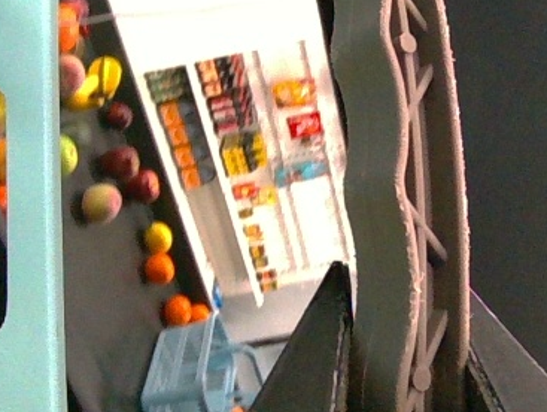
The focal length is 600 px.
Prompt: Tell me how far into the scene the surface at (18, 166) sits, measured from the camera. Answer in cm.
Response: around 25.0 centimeters

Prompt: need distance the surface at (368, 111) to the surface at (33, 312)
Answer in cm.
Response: around 20.9 centimeters

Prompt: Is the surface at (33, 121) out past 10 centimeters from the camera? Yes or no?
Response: yes

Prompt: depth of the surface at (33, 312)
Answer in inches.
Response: around 9.9 inches

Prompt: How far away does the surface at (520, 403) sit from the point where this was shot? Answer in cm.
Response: around 6.5 centimeters

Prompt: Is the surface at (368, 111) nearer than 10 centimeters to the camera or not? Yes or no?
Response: yes

